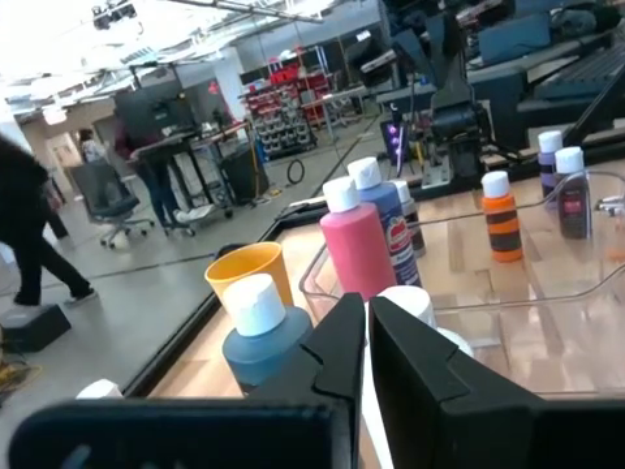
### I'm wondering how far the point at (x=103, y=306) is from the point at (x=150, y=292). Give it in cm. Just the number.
34

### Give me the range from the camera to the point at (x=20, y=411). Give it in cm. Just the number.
197

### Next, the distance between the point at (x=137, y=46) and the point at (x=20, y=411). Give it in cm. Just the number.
368

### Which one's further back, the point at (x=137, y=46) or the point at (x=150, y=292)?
point at (x=137, y=46)

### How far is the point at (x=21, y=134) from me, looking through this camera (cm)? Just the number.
439

